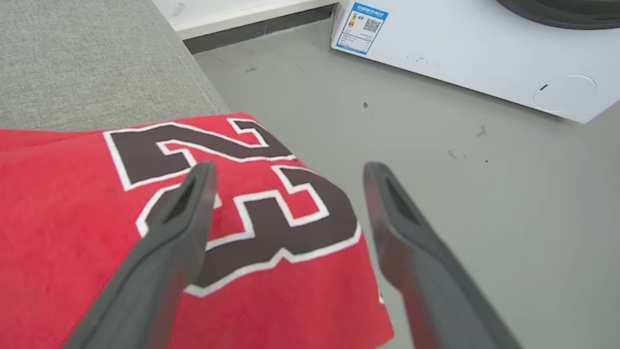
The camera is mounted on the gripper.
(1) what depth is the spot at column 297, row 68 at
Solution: 82.1 cm or so.
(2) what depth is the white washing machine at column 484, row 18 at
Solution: 76.0 cm or so.
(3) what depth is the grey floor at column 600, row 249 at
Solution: 72.1 cm or so.
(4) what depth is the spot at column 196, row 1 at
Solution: 63.1 cm or so.
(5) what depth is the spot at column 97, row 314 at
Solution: 6.4 cm or so.
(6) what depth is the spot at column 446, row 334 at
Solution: 6.8 cm or so.
